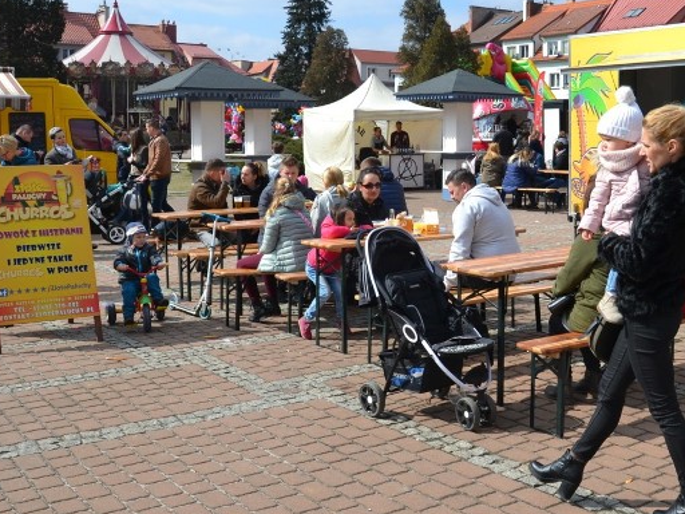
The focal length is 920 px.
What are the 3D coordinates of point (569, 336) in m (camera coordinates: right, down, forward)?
(1.34, 0.47, 5.37)

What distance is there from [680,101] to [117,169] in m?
10.6

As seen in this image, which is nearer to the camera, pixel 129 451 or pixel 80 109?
pixel 129 451

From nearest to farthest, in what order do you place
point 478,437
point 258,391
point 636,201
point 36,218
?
point 636,201, point 478,437, point 258,391, point 36,218

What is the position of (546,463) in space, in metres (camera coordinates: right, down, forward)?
(1.06, 1.08, 4.76)

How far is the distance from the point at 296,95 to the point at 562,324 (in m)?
25.7

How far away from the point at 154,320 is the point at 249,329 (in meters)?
1.07

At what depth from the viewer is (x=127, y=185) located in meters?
14.2

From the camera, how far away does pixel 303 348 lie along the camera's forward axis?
7.48 metres

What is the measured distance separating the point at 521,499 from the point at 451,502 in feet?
1.09

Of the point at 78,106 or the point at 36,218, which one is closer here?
the point at 36,218

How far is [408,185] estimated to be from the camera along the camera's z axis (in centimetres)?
2513

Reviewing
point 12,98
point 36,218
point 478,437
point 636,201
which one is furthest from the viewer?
point 12,98

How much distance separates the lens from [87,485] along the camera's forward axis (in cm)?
476

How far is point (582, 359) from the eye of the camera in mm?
6238

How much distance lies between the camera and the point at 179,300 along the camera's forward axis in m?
9.75

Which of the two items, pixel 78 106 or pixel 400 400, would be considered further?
pixel 78 106

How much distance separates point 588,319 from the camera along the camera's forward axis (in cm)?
539

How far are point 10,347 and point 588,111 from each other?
8196mm

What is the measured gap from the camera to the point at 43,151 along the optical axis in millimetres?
17255

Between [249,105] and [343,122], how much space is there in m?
3.82

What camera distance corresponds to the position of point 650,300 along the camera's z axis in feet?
12.2

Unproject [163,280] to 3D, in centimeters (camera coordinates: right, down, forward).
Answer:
(-212, 27, 1108)
